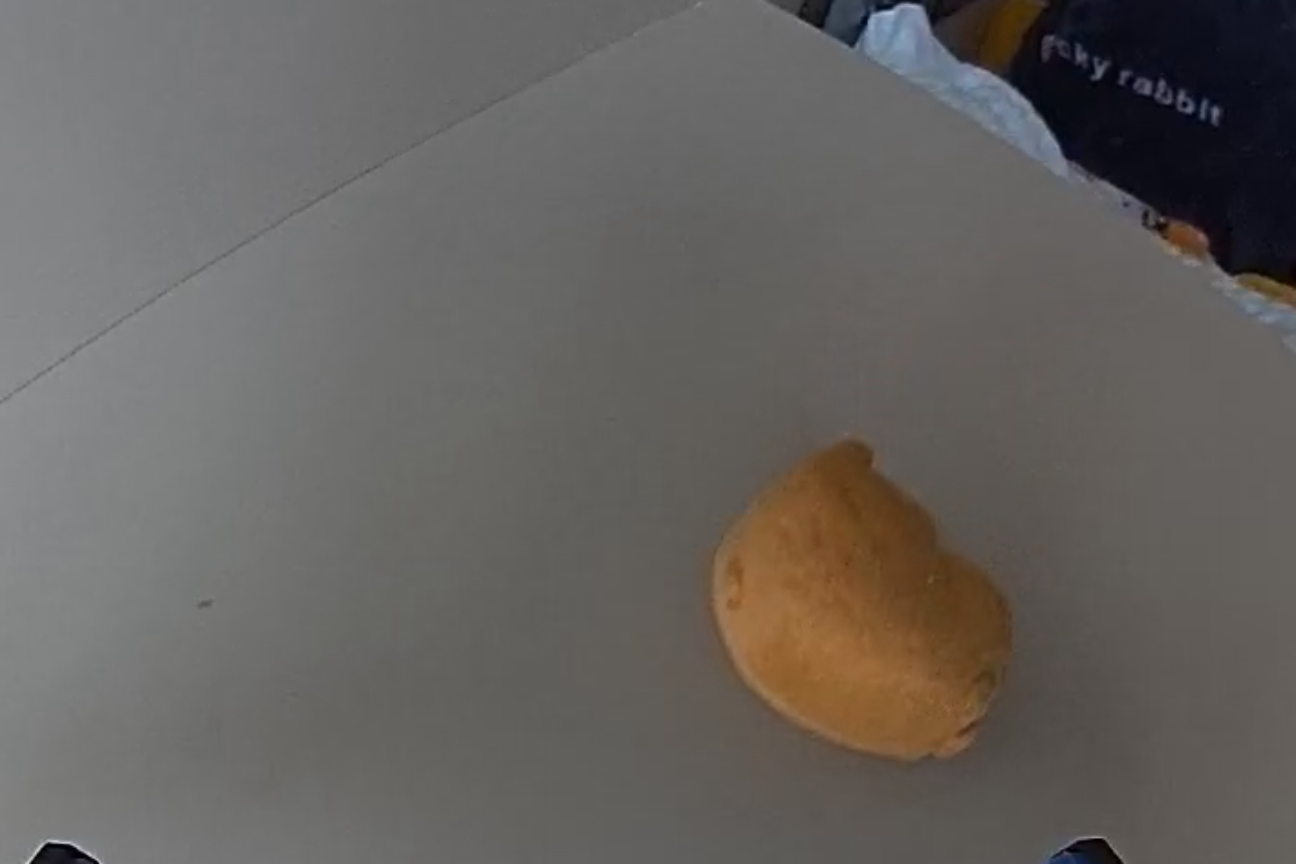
What size is the small brown toy seen at x=874, y=636 along its longest edge (cm)?
4.5
the small brown toy seen at x=874, y=636, width
In cm, please.
3.2
I want to know how far the small brown toy seen at x=874, y=636 is from the camera. In cm, please.
14.5
